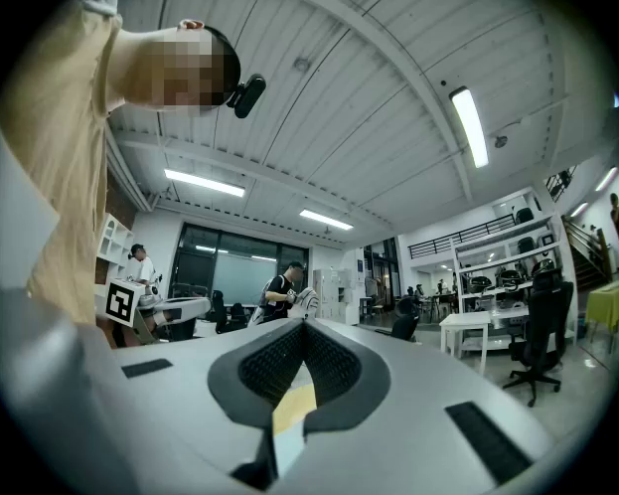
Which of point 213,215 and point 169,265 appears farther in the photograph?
point 213,215

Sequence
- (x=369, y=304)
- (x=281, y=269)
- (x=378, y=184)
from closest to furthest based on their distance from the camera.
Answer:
(x=378, y=184), (x=281, y=269), (x=369, y=304)

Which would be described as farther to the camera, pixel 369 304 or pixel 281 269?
pixel 369 304

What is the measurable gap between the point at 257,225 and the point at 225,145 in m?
2.22

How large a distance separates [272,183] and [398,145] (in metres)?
1.82

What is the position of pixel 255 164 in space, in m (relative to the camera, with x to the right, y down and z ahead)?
(-0.771, -1.194, 1.915)

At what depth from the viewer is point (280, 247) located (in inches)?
167.38

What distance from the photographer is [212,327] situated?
2.49 meters

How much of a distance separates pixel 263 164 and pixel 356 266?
438.4 centimetres

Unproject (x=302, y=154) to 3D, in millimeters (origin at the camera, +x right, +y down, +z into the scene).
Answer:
(-90, -1244, 1806)

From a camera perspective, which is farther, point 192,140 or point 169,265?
point 169,265

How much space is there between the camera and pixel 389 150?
63.73 inches

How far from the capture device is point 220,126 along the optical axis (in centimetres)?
131.5

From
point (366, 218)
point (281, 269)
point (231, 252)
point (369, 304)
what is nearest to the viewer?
point (366, 218)

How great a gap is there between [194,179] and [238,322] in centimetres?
260.8

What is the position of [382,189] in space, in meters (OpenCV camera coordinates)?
(1.272, -1.012, 2.374)

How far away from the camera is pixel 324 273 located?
12.633 ft

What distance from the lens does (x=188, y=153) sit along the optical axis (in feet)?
4.64

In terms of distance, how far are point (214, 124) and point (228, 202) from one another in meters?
1.74

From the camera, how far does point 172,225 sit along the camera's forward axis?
261.8 centimetres

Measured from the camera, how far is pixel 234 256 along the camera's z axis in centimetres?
355.0

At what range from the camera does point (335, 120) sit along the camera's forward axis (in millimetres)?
1332

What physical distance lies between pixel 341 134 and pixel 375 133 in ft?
1.33
